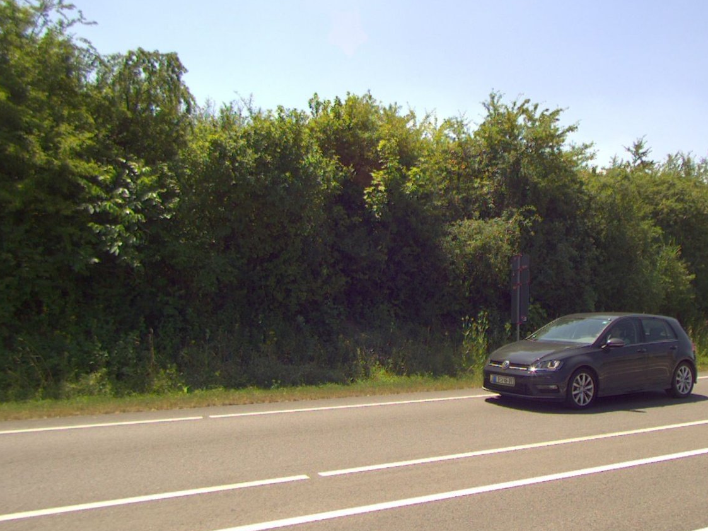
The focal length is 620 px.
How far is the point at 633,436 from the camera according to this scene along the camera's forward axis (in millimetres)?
6908

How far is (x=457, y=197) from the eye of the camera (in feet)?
66.7

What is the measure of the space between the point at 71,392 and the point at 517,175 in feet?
44.2

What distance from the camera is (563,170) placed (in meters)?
18.5

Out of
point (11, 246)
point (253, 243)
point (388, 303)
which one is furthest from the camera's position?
point (388, 303)

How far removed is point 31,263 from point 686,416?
11393 mm

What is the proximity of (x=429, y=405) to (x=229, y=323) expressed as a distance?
6.37 metres

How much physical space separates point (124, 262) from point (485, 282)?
9.54 meters

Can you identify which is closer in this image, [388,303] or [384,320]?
[384,320]

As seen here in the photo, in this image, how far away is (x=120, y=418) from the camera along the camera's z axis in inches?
312

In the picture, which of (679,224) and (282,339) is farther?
(679,224)

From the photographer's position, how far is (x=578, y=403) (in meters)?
9.21

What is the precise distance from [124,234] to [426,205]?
7.53 meters

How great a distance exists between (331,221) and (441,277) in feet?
11.1

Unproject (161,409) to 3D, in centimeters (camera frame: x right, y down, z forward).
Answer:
(-261, 190, 856)

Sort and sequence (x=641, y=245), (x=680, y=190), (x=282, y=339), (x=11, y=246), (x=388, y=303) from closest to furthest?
(x=11, y=246) → (x=282, y=339) → (x=388, y=303) → (x=641, y=245) → (x=680, y=190)

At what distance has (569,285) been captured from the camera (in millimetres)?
18621

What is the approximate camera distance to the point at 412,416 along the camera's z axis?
26.5 ft

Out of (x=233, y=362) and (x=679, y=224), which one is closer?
(x=233, y=362)

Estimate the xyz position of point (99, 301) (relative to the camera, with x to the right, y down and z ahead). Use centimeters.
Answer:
(-525, 73, 1325)

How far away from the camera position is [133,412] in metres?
8.50

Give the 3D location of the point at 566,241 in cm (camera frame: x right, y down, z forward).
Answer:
(665, -71, 1909)

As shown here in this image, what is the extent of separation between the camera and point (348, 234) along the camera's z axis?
15414 millimetres
